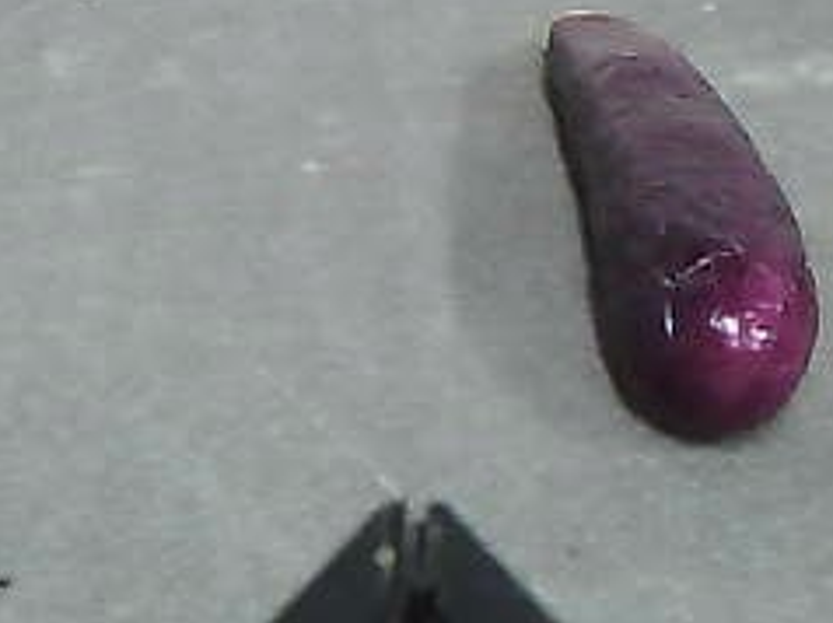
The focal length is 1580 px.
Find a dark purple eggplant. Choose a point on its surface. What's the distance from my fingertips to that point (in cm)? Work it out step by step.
Where the fingertips would meet: at (410, 558), depth ≈ 13.3 cm
Dark purple eggplant: at (701, 278), depth ≈ 29.9 cm
Forward = object depth − fingertip depth = 29.9 − 13.3 = 16.6 cm
Right of the fingertips ≈ 5.5 cm
Down from the fingertips ≈ -1.9 cm
Distance = √(forward² + right² + down²) = √(16.6² + 5.5² + (-1.9)²) = 17.6 cm
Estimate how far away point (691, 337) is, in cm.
29.6
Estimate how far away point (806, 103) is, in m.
0.423
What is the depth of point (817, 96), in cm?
42.7
